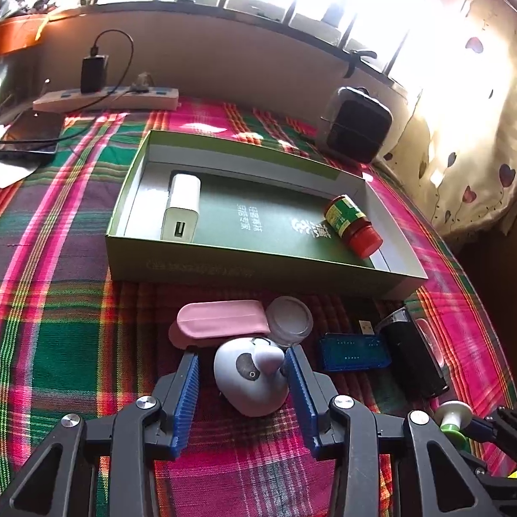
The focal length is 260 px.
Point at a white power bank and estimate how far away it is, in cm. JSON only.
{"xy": [182, 208], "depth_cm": 13.9}
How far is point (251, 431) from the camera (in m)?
0.113
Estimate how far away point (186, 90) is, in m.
0.423
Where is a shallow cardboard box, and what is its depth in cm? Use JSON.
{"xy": [243, 263], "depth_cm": 13.8}
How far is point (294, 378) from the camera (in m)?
0.097
